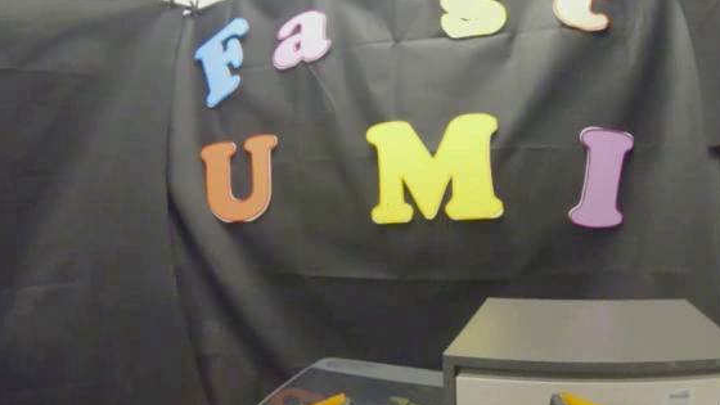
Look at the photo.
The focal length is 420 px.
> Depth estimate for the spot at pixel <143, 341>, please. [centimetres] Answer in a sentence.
Along the camera's viewing axis, the spot at pixel <143, 341> is 123.1 centimetres out.
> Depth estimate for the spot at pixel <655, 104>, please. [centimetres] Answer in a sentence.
Along the camera's viewing axis, the spot at pixel <655, 104> is 85.7 centimetres out.
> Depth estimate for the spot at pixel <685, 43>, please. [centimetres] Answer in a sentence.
Along the camera's viewing axis, the spot at pixel <685, 43> is 81.5 centimetres out.
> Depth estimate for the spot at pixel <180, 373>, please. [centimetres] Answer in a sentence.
Along the camera's viewing axis, the spot at pixel <180, 373> is 129.0 centimetres out.
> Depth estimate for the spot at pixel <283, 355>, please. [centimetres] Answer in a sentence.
Along the camera's viewing axis, the spot at pixel <283, 355> is 127.6 centimetres out.
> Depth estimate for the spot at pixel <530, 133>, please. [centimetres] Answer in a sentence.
Along the camera's viewing axis, the spot at pixel <530, 133> is 98.1 centimetres out.
